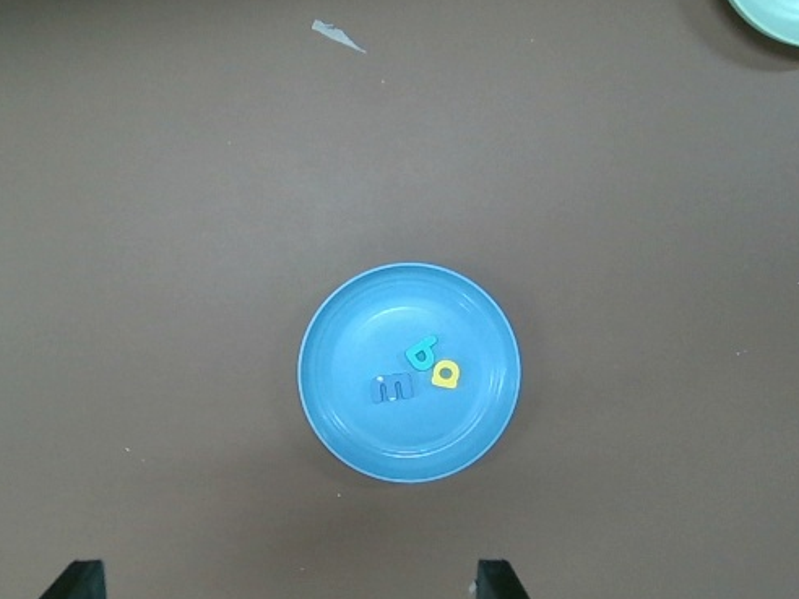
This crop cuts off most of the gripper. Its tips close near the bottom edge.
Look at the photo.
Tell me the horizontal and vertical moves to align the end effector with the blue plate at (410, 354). 7.9 cm right and 1.0 cm up
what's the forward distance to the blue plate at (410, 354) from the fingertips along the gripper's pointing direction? 40.9 cm
